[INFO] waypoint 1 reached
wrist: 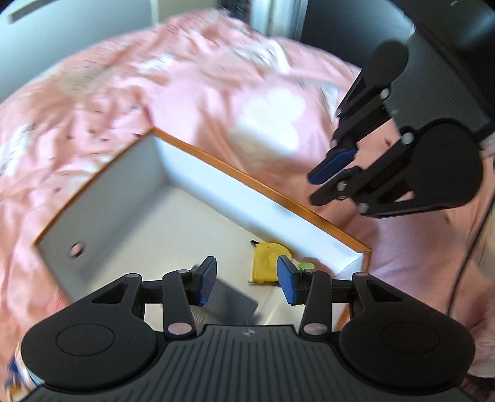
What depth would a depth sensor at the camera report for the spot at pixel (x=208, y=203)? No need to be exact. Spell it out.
Two hundred seventy-three millimetres.
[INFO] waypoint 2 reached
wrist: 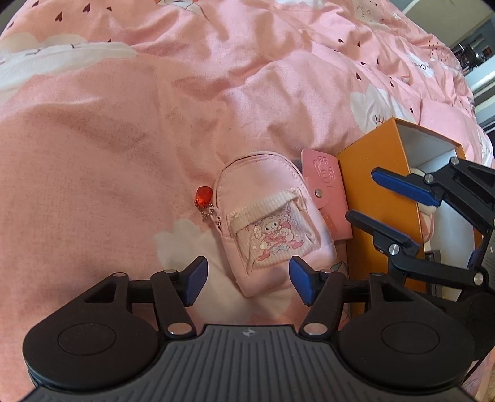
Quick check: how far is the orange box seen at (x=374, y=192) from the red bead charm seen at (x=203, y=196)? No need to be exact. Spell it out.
One hundred seventy-five millimetres.
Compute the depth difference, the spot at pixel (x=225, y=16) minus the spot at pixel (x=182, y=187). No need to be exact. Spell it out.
Fifty-eight millimetres.
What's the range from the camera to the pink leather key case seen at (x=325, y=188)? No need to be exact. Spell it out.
Two hundred forty-four millimetres.
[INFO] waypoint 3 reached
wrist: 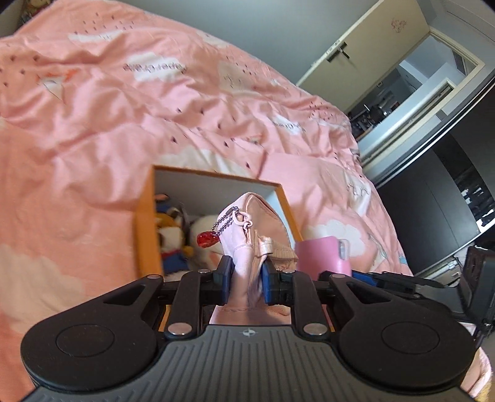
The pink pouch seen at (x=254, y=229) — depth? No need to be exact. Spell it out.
One hundred fifty-four millimetres.
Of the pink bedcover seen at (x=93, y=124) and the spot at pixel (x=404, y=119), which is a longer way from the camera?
The spot at pixel (x=404, y=119).
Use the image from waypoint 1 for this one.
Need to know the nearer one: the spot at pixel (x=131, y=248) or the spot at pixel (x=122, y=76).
The spot at pixel (x=131, y=248).
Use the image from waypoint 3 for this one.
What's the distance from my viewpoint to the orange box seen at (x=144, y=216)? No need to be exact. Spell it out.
Two hundred fifty-six millimetres.
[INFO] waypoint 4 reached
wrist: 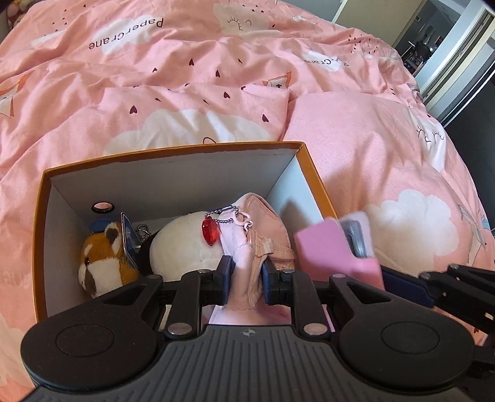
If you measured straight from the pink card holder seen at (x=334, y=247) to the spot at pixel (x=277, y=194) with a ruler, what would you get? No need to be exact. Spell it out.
One hundred twenty millimetres.
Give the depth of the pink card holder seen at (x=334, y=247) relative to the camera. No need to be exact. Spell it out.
One hundred thirty-five millimetres.
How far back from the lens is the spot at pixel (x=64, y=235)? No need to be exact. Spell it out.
One hundred forty-four millimetres.
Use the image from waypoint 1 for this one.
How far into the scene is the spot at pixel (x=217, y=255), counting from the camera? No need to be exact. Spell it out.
Two hundred forty-three millimetres.
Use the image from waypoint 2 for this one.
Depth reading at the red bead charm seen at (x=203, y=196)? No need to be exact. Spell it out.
Two hundred three millimetres.
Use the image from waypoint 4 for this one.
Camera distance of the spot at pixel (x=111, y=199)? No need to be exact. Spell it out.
One hundred seventy-nine millimetres.
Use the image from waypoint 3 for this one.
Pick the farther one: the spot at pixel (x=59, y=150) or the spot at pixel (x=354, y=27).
The spot at pixel (x=354, y=27).
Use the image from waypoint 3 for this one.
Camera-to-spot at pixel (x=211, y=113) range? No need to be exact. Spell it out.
Five hundred forty-eight millimetres.
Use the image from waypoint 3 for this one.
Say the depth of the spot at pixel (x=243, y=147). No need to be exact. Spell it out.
Five hundred forty millimetres.
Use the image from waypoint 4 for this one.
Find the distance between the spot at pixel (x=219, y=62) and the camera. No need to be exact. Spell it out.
Three hundred fifty-seven millimetres.
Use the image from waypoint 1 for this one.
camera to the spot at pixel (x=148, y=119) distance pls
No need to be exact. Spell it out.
Three hundred thirty-six millimetres.
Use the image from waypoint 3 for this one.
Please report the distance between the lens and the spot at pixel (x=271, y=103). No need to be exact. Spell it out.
Eight hundred sixty-two millimetres.
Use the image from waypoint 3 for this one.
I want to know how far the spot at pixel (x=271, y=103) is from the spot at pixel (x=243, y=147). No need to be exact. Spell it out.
Four hundred thirty-seven millimetres.
